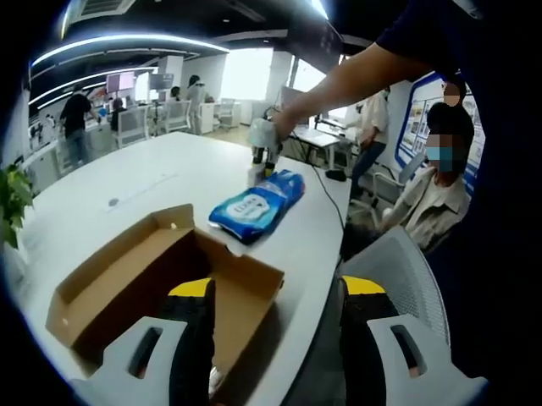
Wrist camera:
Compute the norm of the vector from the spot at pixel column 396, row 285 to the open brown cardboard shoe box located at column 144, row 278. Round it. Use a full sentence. The distance from the spot at pixel column 396, row 285 to the open brown cardboard shoe box located at column 144, row 278 is 0.3 metres.
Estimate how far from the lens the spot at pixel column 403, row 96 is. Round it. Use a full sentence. In this image, the depth of the spot at pixel column 403, row 96 is roughly 2.9 metres.
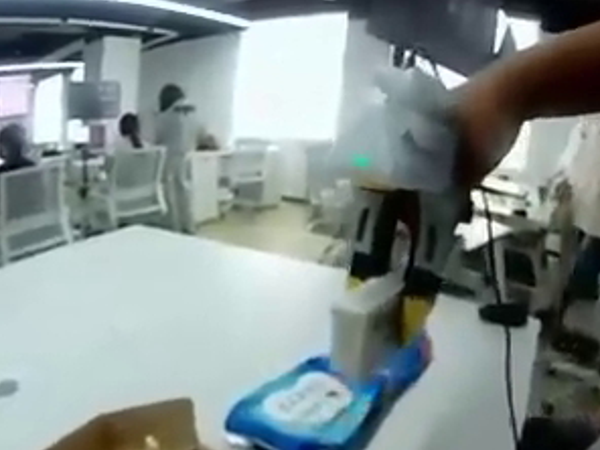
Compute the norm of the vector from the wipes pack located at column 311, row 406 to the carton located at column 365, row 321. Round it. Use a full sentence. The distance from the wipes pack located at column 311, row 406 to the carton located at column 365, row 321 is 0.2 metres.
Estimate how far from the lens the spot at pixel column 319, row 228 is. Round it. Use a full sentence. In this image, the depth of the spot at pixel column 319, row 228 is roughly 2.9 metres.
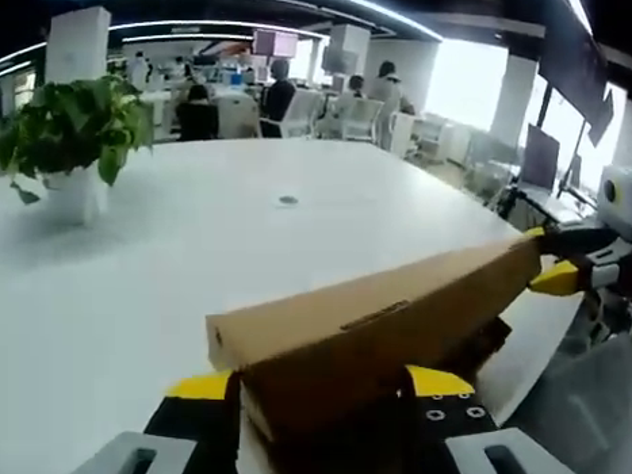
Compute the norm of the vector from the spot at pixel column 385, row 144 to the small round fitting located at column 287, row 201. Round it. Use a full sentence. The distance from the spot at pixel column 385, row 144 to the small round fitting located at column 287, row 201 is 3.7 metres.
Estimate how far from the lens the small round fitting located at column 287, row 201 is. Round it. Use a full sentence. In this image, the depth of the small round fitting located at column 287, row 201 is roughly 0.7 metres.
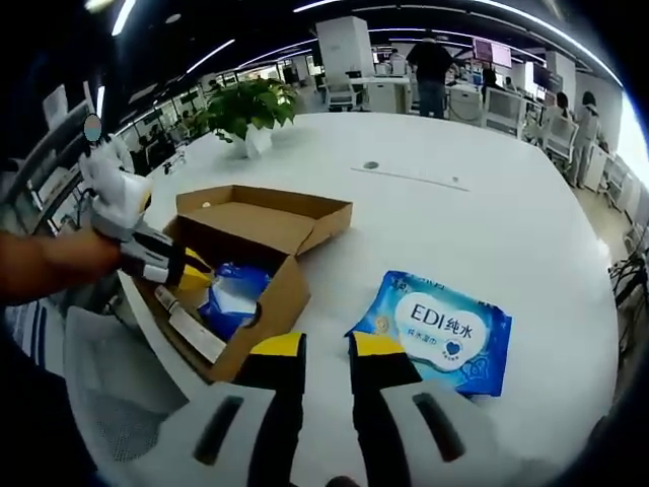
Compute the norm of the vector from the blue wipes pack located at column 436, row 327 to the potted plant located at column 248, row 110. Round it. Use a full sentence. The distance from the blue wipes pack located at column 436, row 327 to the potted plant located at column 248, row 110 is 0.7 metres.
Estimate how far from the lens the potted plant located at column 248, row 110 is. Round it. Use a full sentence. In this image, the depth of the potted plant located at column 248, row 110 is roughly 0.6 metres.
